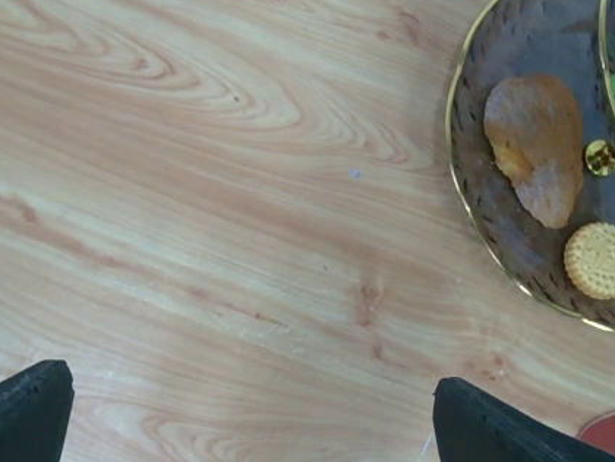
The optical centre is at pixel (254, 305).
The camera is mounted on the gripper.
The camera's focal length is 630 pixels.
Determine the 3D coordinates of the brown pastry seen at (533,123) in the camera frame, defined as x right, y down, z forward, and express them in cm.
Answer:
(17.1, -11.1, 38.5)
